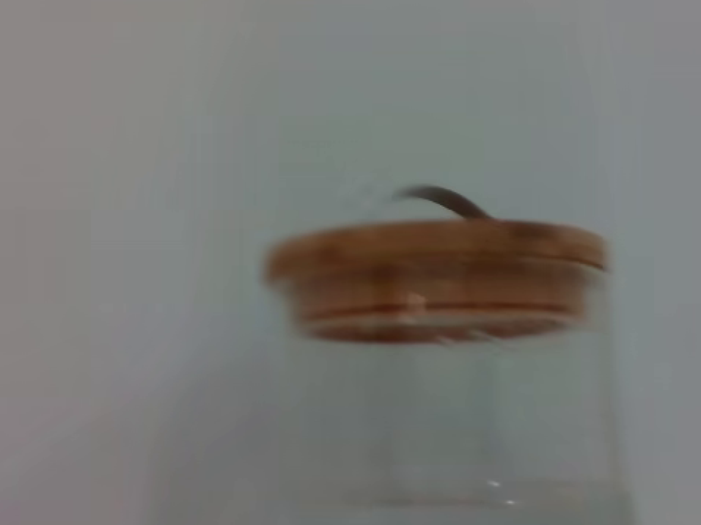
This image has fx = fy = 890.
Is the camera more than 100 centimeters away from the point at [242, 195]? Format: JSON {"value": false}
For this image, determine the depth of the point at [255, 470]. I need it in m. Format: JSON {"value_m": 0.430}
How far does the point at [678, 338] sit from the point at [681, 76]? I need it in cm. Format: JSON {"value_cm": 14.8}
